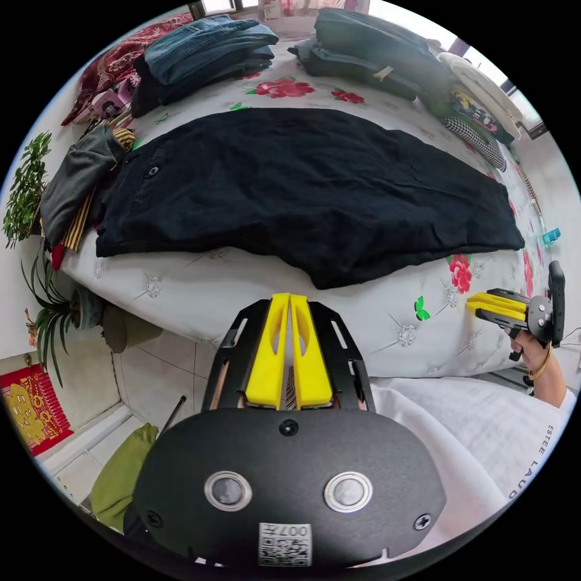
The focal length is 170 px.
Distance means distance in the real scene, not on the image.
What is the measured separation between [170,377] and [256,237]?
1.251m

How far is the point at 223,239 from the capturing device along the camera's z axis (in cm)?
13.8

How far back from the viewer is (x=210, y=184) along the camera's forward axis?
16.0 centimetres

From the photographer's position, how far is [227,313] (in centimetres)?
17.6

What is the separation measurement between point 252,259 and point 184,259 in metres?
0.086

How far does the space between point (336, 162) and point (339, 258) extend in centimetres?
14.0

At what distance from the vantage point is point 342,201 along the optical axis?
0.167 meters

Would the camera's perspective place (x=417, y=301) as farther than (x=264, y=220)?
Yes

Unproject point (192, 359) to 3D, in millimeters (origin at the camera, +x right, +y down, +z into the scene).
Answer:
(-636, 394, 892)

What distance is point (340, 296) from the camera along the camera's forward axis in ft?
0.589

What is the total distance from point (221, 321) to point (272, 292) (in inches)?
2.58

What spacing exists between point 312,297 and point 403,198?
18.2 cm

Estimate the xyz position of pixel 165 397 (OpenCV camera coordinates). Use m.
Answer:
(-0.945, 0.747, 0.881)

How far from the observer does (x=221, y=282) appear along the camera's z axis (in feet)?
0.577

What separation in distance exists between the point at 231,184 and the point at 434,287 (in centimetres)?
28.8

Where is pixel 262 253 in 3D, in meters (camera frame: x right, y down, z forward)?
(-0.032, -0.041, 0.163)

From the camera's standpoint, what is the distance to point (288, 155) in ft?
0.549

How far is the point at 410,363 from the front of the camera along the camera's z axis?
0.615 feet

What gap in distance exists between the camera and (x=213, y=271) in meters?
0.176
